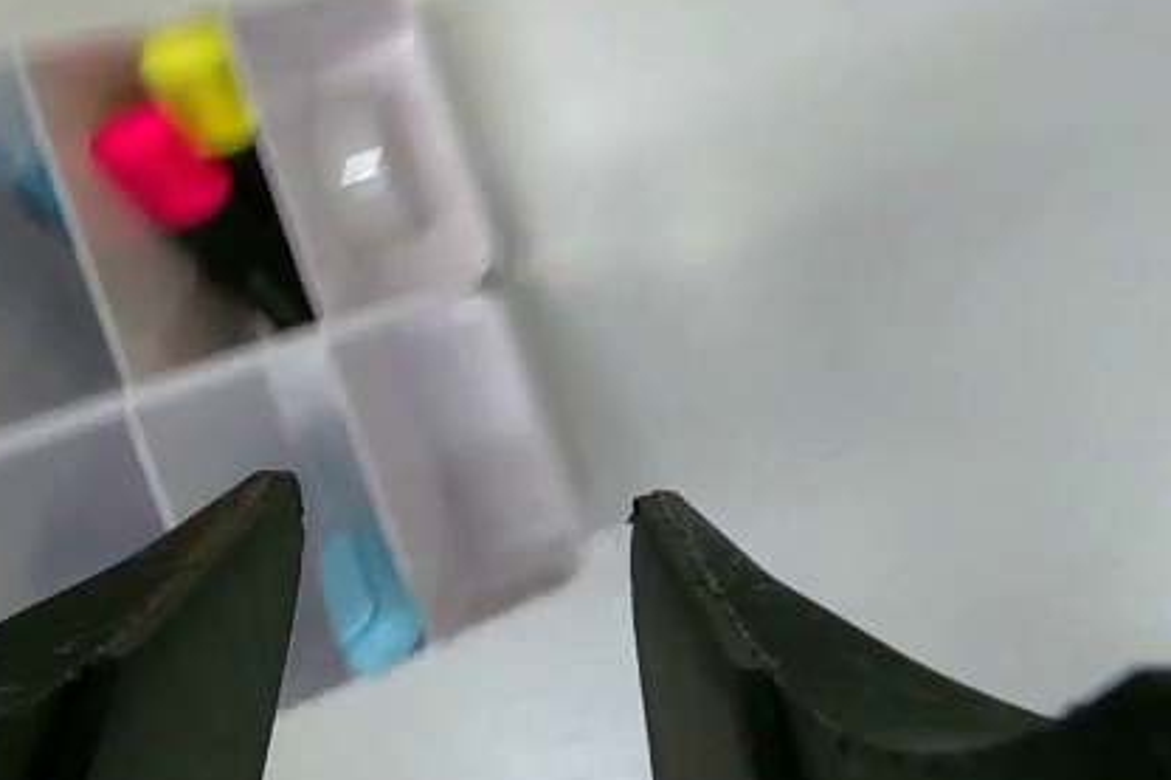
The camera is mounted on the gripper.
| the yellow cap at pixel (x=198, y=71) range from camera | 30 cm |
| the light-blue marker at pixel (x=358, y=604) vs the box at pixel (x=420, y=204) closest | the light-blue marker |
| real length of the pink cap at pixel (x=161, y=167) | 4 cm |
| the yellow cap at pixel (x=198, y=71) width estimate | 2 cm |
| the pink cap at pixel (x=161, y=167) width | 3 cm |
